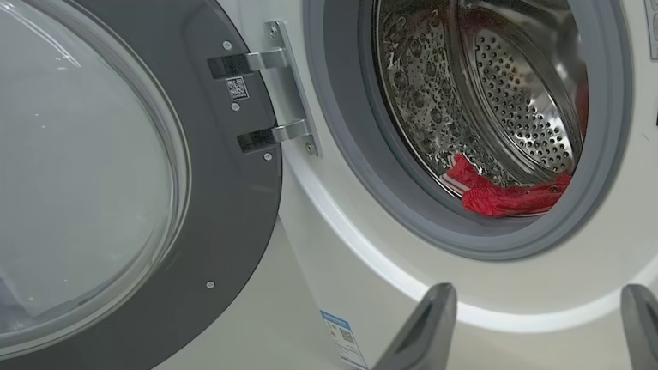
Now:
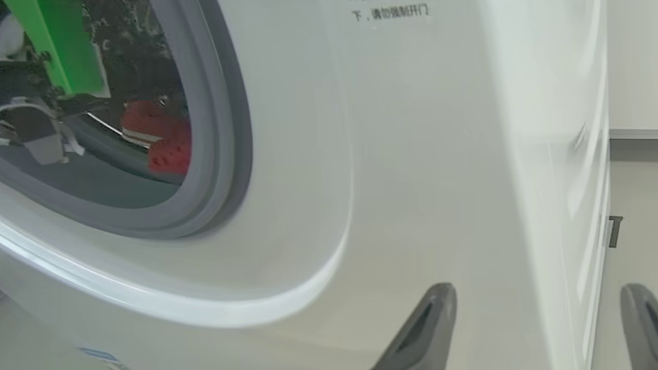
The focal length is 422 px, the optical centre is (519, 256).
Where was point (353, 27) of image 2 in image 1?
out of view
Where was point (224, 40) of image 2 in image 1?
[617, 167]
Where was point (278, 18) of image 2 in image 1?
out of view
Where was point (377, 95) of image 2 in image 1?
out of view
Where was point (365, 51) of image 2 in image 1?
out of view
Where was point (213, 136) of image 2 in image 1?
[568, 211]
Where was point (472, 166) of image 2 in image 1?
out of view
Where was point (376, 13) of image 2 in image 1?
out of view
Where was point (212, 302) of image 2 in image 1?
[470, 307]
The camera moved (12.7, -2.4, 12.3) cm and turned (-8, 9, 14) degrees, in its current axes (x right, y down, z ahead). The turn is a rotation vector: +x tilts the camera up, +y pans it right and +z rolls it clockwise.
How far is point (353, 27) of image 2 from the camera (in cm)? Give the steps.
Same point in image 1: out of view, so can't triangulate
Estimated depth ≈ 14.2 cm
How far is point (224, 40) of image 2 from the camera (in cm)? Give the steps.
Same point in image 1: (617, 167)
Lens distortion: too large to triangulate
Estimated depth ≈ 17.5 cm
